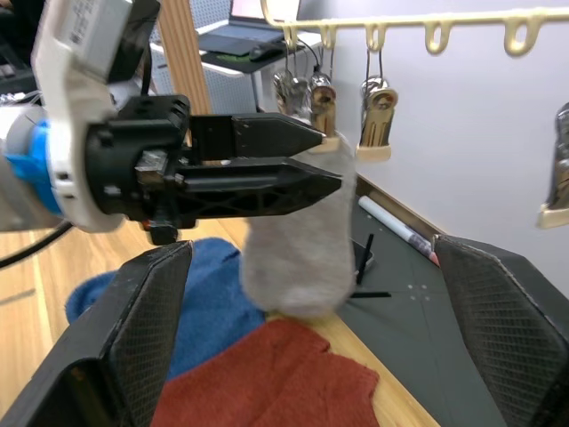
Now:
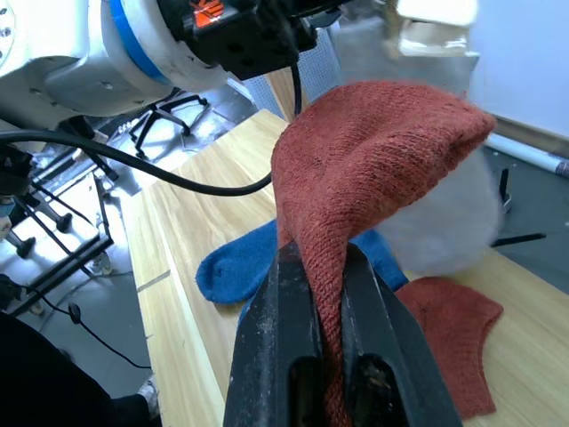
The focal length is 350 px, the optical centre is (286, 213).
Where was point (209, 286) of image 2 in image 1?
[79, 315]
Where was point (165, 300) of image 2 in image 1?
[22, 323]
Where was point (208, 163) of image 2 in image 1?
hidden
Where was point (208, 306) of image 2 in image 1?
hidden
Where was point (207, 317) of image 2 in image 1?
hidden
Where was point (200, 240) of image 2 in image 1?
[77, 262]
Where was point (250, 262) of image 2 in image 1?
hidden
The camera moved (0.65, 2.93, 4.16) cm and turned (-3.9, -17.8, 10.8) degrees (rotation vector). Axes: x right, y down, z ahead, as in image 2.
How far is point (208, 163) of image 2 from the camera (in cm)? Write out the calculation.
In image 1: hidden, so can't triangulate
Estimated depth: about 59.3 cm
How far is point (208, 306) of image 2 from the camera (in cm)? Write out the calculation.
In image 1: hidden, so can't triangulate
Estimated depth: about 36.9 cm
